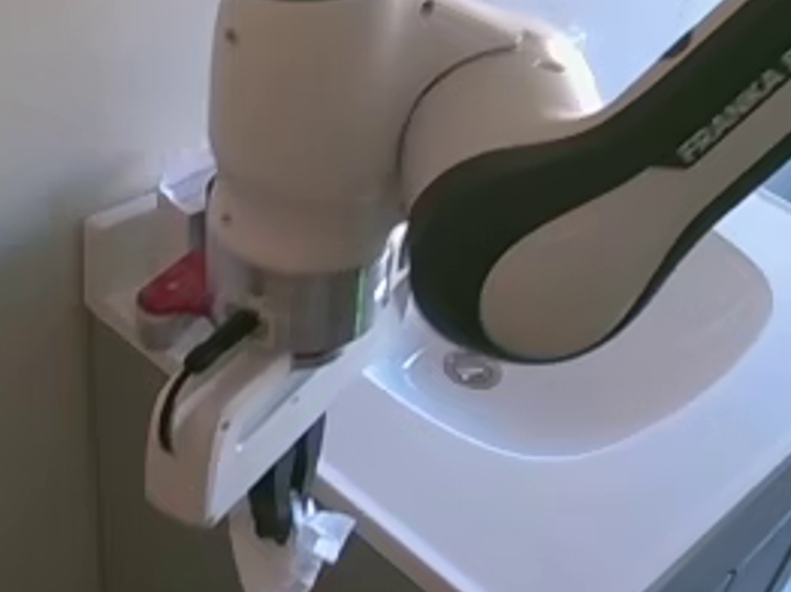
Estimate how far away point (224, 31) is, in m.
0.49
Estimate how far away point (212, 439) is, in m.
0.55
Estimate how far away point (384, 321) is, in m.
0.68
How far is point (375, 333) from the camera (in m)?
0.67
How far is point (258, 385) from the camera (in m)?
0.56
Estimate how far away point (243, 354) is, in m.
0.57
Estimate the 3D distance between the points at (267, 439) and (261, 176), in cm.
14.7
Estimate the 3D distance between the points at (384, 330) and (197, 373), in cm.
17.0
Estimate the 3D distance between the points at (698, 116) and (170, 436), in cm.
26.7
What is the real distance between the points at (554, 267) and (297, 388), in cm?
20.0
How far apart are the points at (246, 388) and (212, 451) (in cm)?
3.3
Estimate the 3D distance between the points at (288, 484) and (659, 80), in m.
0.33
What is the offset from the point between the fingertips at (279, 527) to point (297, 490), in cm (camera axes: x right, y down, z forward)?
1.3, -2.4, -2.7
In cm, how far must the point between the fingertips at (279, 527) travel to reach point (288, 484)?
5.3
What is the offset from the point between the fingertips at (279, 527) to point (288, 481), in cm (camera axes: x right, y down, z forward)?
0.9, -3.1, -4.6
